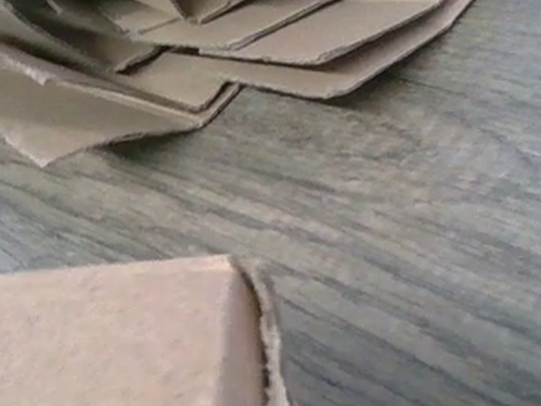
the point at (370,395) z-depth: 0.162 m.
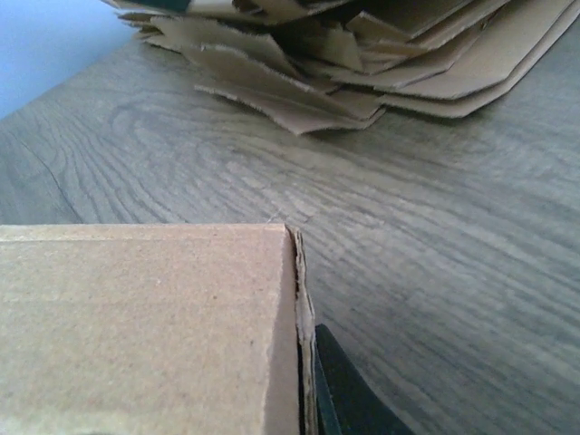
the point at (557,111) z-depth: 0.200 m.
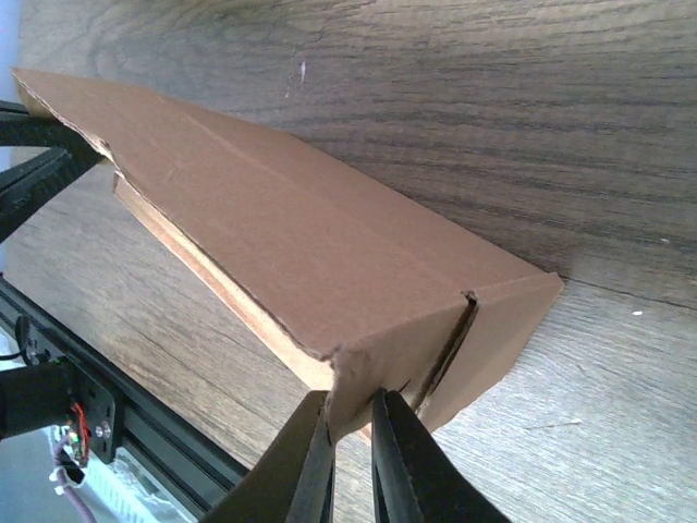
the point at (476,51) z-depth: 0.191 m.
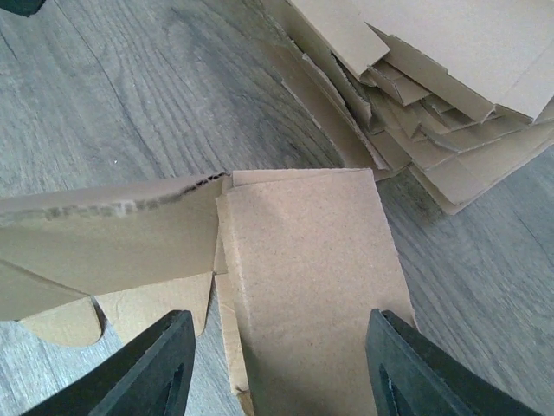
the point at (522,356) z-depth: 0.276 m.
